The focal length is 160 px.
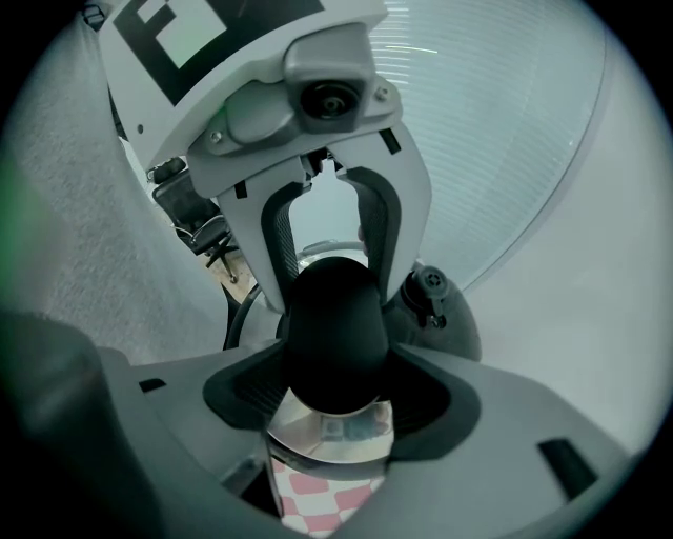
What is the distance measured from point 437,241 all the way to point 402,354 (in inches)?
21.10

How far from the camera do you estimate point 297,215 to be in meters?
0.831

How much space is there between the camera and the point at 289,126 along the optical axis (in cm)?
4.9

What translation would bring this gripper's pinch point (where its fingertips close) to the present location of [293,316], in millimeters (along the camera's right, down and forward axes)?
(-24, -18, 1)

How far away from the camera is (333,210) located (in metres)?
0.659

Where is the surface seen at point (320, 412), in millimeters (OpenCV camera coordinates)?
(-10, 87, 76)

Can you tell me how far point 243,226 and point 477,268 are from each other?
2.195ft

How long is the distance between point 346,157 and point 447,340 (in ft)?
0.494

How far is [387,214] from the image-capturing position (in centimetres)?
8.1

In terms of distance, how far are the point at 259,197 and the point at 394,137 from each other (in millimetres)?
72

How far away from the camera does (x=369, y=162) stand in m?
0.066

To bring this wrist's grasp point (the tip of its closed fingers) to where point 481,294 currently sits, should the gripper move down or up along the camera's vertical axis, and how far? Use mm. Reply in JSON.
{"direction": "down", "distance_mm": 48}

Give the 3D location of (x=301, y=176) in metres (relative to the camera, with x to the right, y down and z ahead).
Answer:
(-0.017, -0.043, 0.068)

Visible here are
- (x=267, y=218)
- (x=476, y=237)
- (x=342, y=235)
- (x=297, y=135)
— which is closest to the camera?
(x=297, y=135)

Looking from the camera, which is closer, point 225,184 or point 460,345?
point 225,184

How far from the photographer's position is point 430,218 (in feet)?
1.509

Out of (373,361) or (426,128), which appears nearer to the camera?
(373,361)

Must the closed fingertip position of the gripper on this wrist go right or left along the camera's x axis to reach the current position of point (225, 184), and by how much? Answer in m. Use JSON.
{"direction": "left", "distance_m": 0.048}

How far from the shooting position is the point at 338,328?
101mm

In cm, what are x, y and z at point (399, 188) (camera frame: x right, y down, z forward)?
(3.1, -3.9, 7.1)

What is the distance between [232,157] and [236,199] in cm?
2.1

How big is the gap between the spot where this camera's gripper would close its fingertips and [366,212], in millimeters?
97

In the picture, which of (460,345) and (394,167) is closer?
(394,167)

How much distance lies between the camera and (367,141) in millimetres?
61

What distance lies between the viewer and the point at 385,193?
75 millimetres

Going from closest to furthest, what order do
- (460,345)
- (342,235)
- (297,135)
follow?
1. (297,135)
2. (460,345)
3. (342,235)
